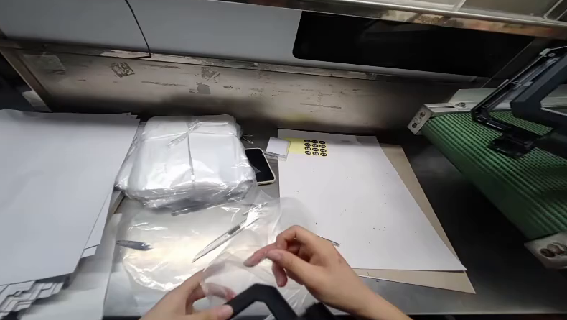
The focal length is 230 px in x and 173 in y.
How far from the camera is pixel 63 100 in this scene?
0.550 meters

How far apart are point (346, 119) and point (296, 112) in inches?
5.92

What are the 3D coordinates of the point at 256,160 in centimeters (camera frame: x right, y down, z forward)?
(-7.0, 0.0, 57.1)

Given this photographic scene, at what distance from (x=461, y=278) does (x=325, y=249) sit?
395 millimetres

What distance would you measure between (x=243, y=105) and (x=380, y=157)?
42.9cm

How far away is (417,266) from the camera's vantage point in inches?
16.86

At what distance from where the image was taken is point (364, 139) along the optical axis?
73.6 cm

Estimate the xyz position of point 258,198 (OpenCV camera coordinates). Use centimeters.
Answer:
(-5.4, 10.5, 47.5)

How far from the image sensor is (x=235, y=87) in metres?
0.565

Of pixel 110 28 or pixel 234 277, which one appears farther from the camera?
pixel 110 28

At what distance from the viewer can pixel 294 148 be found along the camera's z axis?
0.646 metres

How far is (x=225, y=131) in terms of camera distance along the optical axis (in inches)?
21.39

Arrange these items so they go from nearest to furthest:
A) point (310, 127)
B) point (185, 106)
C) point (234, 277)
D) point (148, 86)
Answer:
point (234, 277)
point (148, 86)
point (185, 106)
point (310, 127)

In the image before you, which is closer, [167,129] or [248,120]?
[167,129]

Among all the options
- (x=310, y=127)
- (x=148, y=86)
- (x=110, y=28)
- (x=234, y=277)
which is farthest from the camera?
(x=310, y=127)

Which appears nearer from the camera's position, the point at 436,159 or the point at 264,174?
the point at 264,174

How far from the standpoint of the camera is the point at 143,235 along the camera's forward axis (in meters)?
0.379

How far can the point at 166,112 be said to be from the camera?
0.622 meters

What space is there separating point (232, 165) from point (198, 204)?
0.126m

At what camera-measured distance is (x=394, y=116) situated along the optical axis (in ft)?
2.258

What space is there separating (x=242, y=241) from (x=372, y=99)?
1.870ft

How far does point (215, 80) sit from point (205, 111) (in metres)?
0.119

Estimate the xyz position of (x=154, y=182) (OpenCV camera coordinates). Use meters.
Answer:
(-0.247, 0.056, 0.413)
